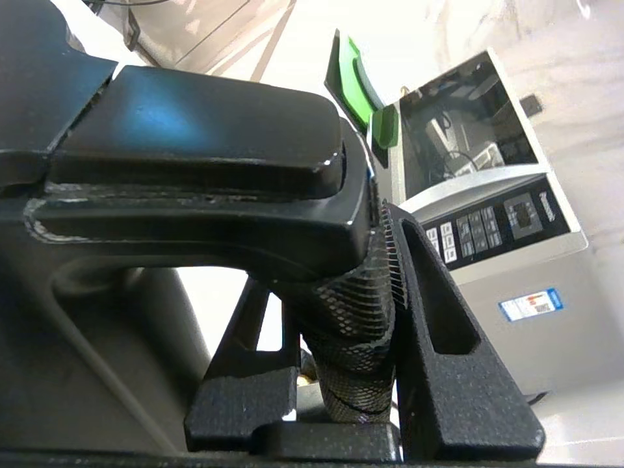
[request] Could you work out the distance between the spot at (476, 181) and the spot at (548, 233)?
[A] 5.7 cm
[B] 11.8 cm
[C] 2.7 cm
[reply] [B]
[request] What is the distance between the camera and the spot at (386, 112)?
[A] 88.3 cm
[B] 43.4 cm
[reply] [A]
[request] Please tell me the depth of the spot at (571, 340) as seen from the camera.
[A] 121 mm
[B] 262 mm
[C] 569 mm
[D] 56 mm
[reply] [C]
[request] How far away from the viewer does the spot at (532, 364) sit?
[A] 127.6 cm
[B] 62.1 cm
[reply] [B]
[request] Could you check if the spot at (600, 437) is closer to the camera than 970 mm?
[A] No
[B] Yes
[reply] [B]
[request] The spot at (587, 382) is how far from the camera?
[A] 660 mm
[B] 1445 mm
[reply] [A]
